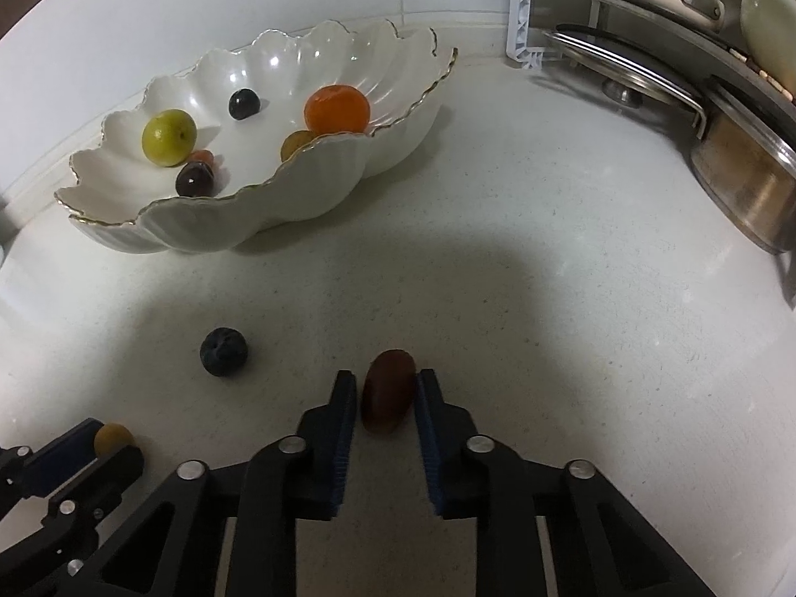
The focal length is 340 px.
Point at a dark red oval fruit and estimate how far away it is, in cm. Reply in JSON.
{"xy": [389, 398], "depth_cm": 11.3}
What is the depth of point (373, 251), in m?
0.172
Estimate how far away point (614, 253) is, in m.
0.160
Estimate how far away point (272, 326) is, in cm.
15.1
